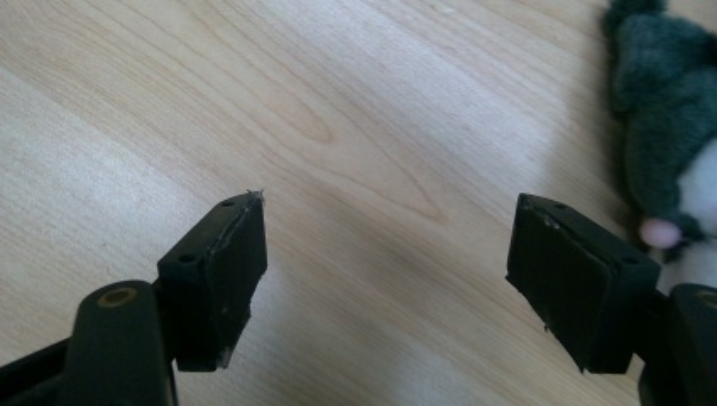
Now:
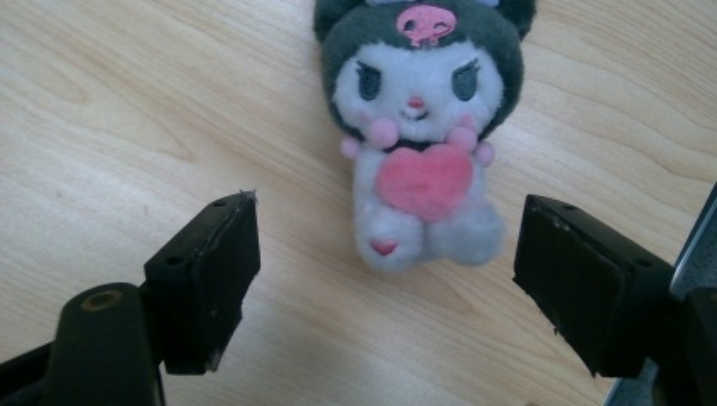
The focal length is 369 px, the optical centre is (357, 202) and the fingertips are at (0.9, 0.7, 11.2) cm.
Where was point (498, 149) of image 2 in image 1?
out of view
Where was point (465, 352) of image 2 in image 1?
out of view
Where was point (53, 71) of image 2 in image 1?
[300, 105]
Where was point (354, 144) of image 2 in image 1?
[675, 233]
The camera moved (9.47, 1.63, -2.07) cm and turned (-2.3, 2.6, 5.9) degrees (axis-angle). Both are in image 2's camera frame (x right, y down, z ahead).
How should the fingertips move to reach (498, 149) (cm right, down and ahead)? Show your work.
Same point in image 1: out of view, so can't triangulate
Depth ≈ 17.2 cm
Right of the camera = (x - centre x) × depth / focal length = (498 - 357) × 17.2 / 369 = 6.6 cm
Down from the camera = (y - centre y) × depth / focal length = (149 - 202) × 17.2 / 369 = -2.5 cm
Offset = (right, down, depth) - fingertips = (6.6, -2.5, 17.2) - (0.9, 0.7, 11.2) = (5.7, -3.2, 6.0) cm
Between the fingers? no
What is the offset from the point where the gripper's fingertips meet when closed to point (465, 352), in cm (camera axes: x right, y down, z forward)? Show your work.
Same point in image 1: out of view, so can't triangulate
Depth ≈ 17.4 cm
Right of the camera = (x - centre x) × depth / focal length = (465 - 357) × 17.4 / 369 = 5.1 cm
Down from the camera = (y - centre y) × depth / focal length = (352 - 202) × 17.4 / 369 = 7.1 cm
Offset = (right, down, depth) - fingertips = (5.1, 7.1, 17.4) - (0.9, 0.7, 11.2) = (4.2, 6.4, 6.2) cm
Between the fingers? no
